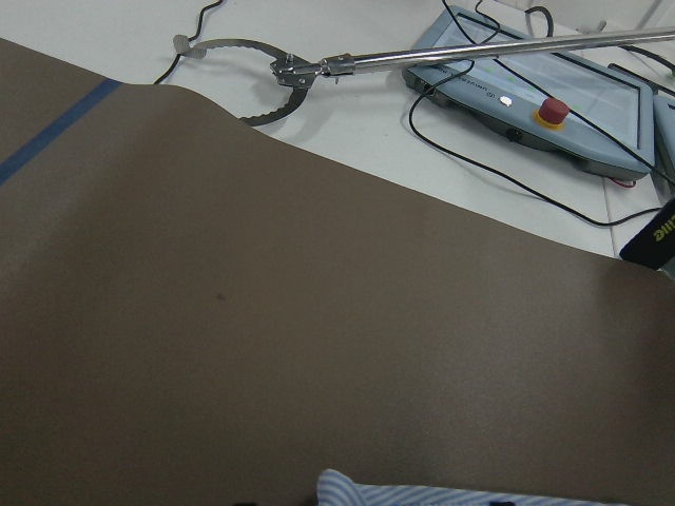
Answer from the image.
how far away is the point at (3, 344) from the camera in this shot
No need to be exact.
18 centimetres
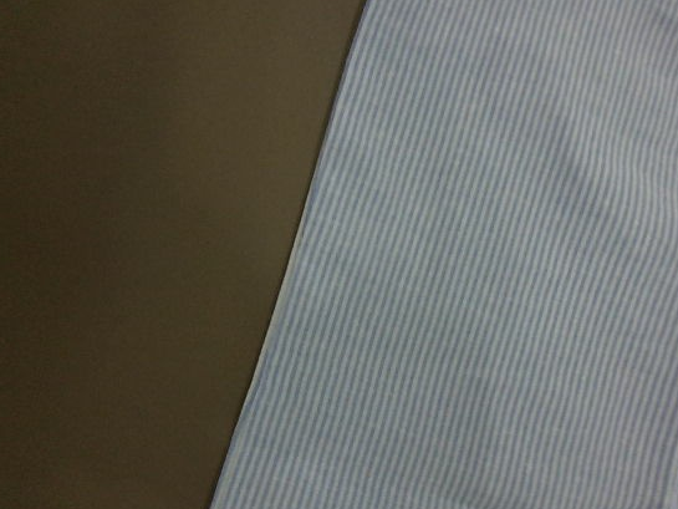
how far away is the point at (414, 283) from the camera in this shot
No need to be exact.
19 centimetres
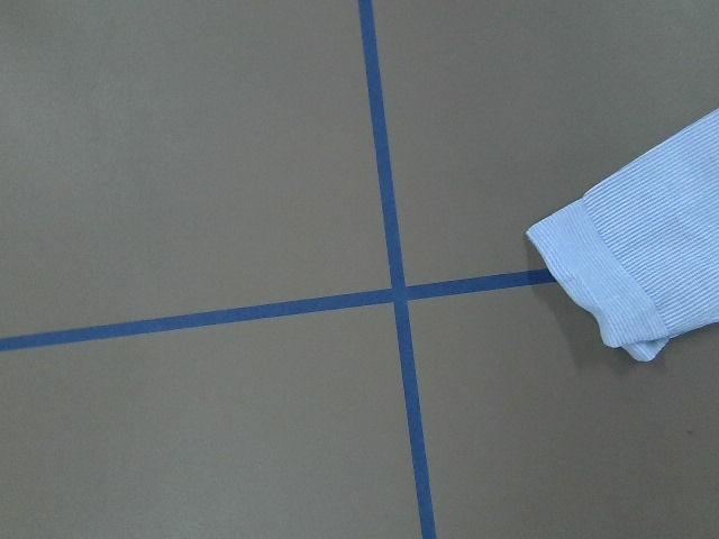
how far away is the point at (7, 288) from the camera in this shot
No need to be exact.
41 centimetres
